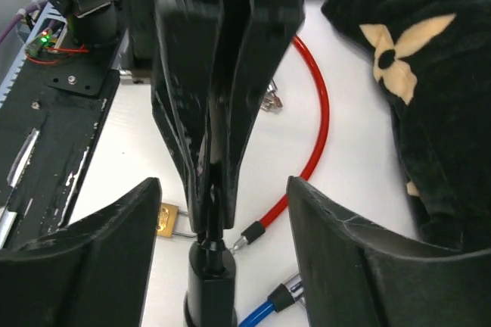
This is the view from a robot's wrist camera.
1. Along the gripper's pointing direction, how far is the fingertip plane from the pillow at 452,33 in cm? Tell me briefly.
Along the tool axis, the pillow at 452,33 sits beyond the tool tip by 27.9 cm.
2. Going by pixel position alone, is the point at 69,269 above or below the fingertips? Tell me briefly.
The point at 69,269 appears below the fingertips in the picture.
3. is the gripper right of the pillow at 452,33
no
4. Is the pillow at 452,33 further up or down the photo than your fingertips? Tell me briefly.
The pillow at 452,33 is further up in the photo.
